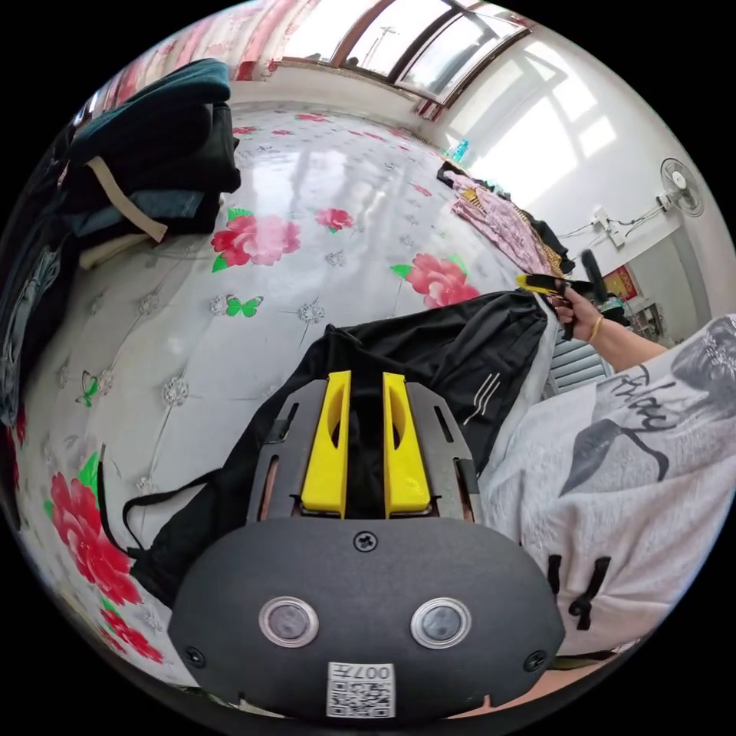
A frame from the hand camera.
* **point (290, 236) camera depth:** 39 cm
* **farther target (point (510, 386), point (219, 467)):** point (510, 386)
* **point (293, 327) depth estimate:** 33 cm
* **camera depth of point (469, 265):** 62 cm
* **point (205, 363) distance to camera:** 26 cm
